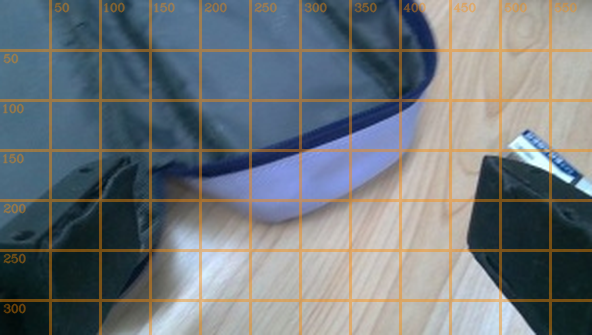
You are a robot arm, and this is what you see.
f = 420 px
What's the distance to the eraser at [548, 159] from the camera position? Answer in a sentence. From the viewpoint of this photo, the eraser at [548, 159] is 8 inches away.
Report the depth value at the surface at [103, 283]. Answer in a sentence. The distance between the lens and the surface at [103, 283] is 3 inches.
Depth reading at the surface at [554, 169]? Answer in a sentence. The range from the camera to the surface at [554, 169] is 8 inches.
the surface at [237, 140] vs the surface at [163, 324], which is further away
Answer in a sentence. From the camera's viewpoint, the farther of the surface at [237, 140] and the surface at [163, 324] is the surface at [237, 140].
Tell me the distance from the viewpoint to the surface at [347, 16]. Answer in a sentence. In this image, the depth of the surface at [347, 16] is roughly 9 inches.
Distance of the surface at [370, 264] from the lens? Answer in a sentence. The distance from the camera to the surface at [370, 264] is 7 inches.
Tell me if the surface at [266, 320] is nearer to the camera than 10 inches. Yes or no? yes
